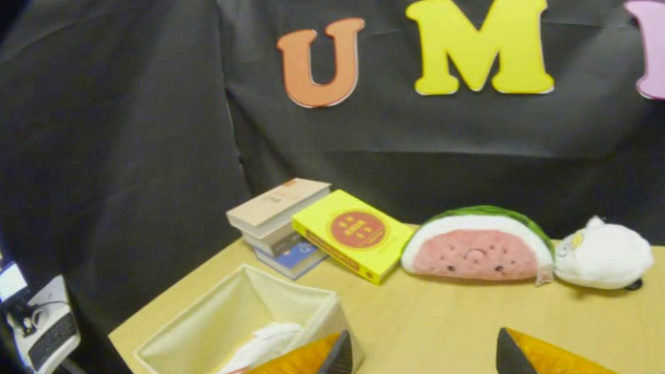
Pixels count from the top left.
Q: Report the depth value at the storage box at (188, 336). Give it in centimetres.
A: 38.2 cm.
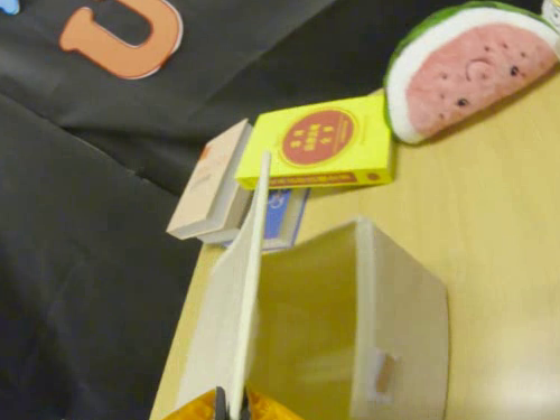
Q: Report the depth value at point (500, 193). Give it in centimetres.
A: 37.3 cm.
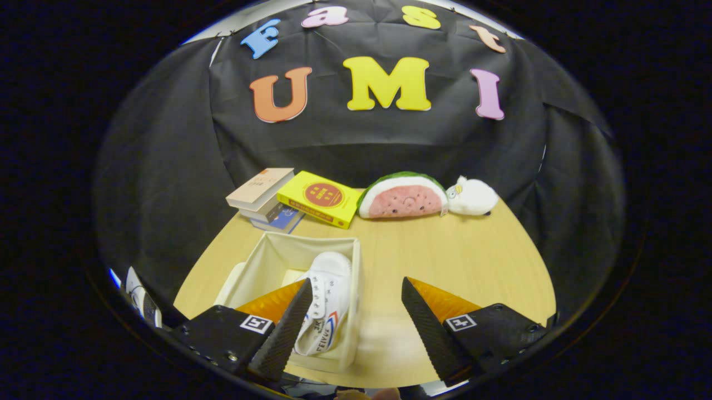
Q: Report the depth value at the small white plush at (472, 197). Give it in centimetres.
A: 51.1 cm.
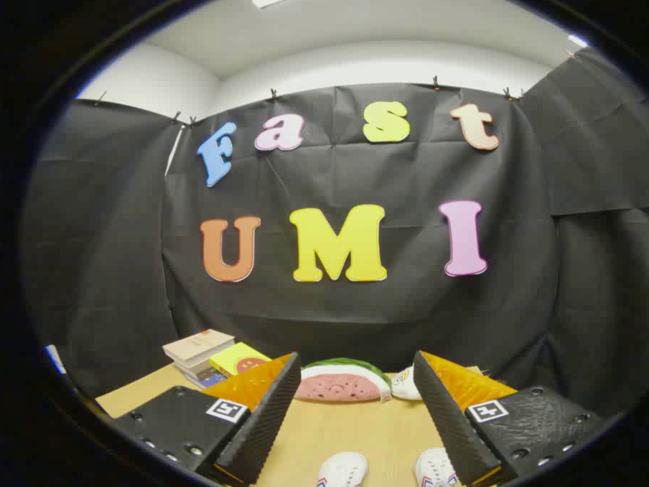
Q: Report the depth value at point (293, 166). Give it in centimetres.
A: 91.9 cm.
